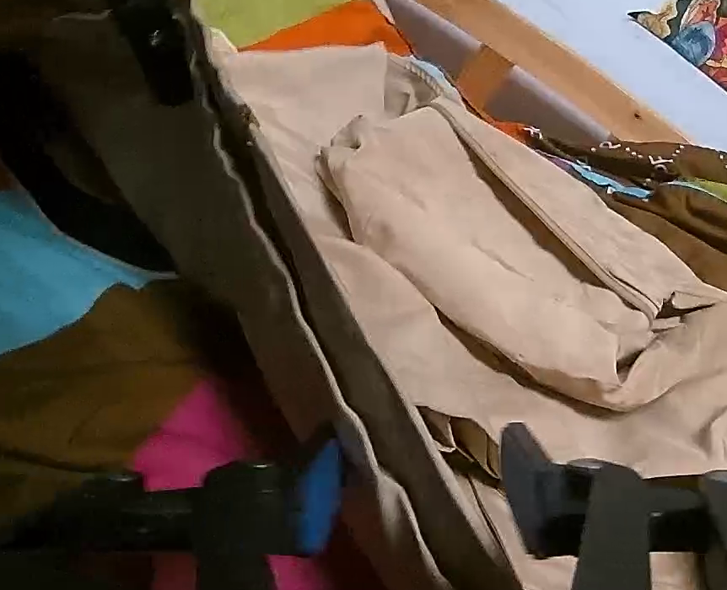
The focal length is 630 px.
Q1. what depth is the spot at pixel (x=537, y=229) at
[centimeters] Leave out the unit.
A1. 45.3

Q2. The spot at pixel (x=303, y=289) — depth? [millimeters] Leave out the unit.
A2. 187

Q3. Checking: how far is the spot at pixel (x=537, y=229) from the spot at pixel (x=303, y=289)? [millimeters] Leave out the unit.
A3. 307

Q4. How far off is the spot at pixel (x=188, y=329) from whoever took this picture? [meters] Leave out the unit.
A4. 0.248

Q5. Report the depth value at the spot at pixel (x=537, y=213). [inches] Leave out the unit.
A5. 17.2

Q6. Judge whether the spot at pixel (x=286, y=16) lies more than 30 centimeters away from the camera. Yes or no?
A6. Yes

